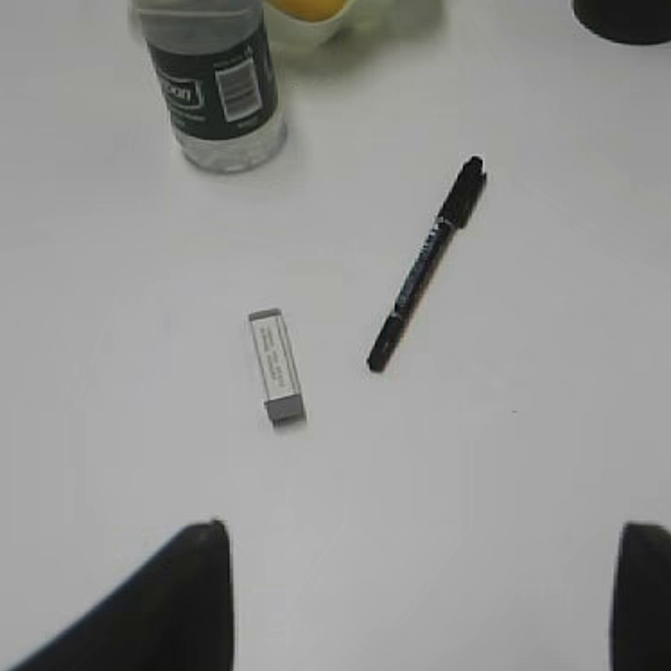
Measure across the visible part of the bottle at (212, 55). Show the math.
True size ≈ 5.4 cm
Edge pixels: (152, 67), (267, 46)
Apparent size = √((267 - 152)² + (67 - 46)²) = 117 px
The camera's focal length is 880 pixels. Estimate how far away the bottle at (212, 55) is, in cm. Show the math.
Distance from the camera = focal length · true size / apparent size = 880 · 5.4 / 117 = 40.6 cm
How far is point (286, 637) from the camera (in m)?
0.322
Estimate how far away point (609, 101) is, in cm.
48.8
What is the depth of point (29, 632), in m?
0.324
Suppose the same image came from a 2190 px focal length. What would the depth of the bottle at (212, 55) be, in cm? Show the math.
Distance from the camera = focal length · true size / apparent size = 2190 · 5.4 / 117 = 101.1 cm
